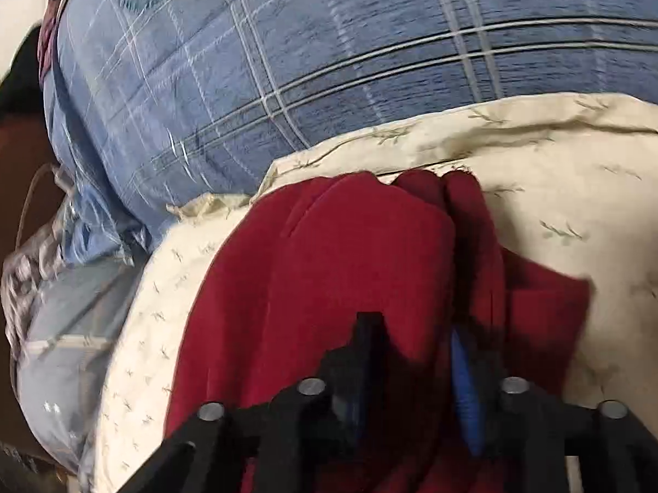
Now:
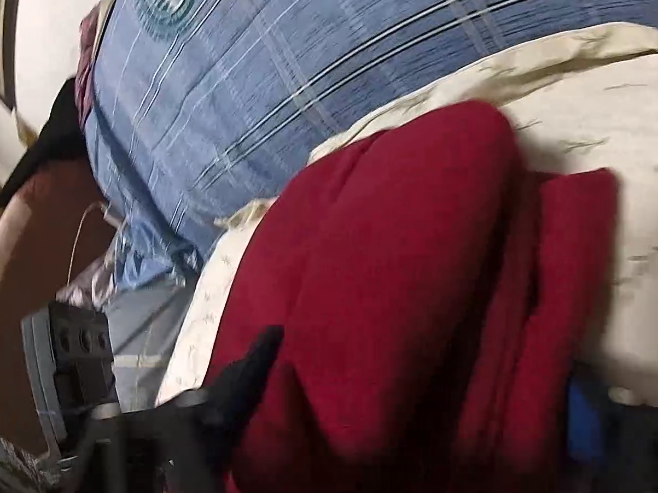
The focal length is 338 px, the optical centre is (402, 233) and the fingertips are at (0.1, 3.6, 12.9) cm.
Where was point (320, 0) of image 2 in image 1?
out of view
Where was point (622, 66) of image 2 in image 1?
[616, 142]
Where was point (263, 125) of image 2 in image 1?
[225, 122]
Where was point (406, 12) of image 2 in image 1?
[402, 35]
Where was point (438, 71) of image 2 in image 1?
[424, 104]
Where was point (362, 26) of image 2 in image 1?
[350, 39]
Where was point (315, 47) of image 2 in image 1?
[293, 51]
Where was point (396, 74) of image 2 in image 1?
[378, 98]
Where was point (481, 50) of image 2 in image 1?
[475, 92]
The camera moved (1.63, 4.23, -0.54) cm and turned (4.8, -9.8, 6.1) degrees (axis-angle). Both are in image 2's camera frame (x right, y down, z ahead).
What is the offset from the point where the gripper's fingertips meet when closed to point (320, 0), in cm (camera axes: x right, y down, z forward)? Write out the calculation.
Match in image 1: out of view, so can't triangulate
Depth by eye ~ 20.1 cm
Right of the camera ~ -6.1 cm
Down from the camera ~ -17.2 cm
Offset = (right, down, depth) - fingertips = (-6.1, -17.2, 20.1) - (0.1, 3.6, 12.9) = (-6.2, -20.8, 7.2) cm
Is that point where the fingertips would close? no
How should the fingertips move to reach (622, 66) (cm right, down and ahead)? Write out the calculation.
Match in image 1: (616, 142)
Lens distortion: too large to triangulate
Depth by eye ~ 14.5 cm
Right of the camera ~ 12.5 cm
Down from the camera ~ -9.5 cm
Offset = (right, down, depth) - fingertips = (12.5, -9.5, 14.5) - (0.1, 3.6, 12.9) = (12.4, -13.1, 1.6) cm
Is that point where the fingertips would close? no
